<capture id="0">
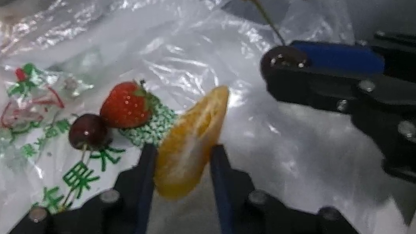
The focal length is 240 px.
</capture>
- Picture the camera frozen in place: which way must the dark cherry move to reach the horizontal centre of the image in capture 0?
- Right.
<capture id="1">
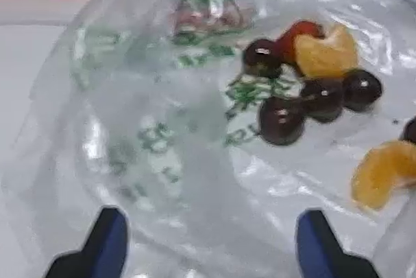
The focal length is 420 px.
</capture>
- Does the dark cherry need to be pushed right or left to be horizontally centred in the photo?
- Left.
